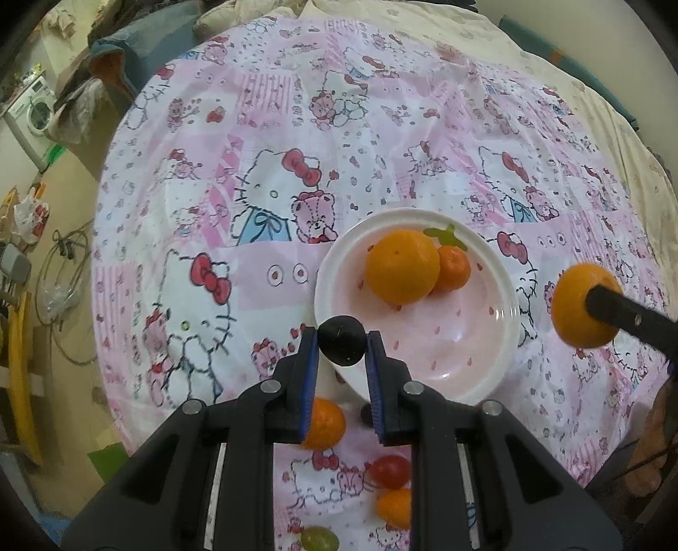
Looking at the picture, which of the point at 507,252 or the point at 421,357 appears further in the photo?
the point at 507,252

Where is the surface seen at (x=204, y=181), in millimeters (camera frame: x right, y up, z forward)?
(-147, 98, 244)

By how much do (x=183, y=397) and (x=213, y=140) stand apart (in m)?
0.288

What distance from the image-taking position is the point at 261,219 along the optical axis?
0.238 metres

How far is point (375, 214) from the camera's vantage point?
0.245 m

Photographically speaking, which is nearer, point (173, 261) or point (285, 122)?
point (173, 261)

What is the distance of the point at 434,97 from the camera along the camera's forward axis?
1.156 ft

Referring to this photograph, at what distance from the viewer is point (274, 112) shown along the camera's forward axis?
312 mm

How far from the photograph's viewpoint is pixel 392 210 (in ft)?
0.822

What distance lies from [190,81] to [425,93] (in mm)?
380

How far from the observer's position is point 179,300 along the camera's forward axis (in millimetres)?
185

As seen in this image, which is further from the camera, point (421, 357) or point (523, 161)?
point (523, 161)

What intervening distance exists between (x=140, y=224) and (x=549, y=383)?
48.3cm

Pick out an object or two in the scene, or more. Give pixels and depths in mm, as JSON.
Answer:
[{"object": "pink plate", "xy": [466, 381], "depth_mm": 196}, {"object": "small dark round fruit", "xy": [341, 340], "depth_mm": 111}]

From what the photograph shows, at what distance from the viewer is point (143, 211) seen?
0.229 metres

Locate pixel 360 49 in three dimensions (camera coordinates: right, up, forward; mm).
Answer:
(43, 473, 404)

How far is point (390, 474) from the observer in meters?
0.157

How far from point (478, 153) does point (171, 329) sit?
16.96 inches
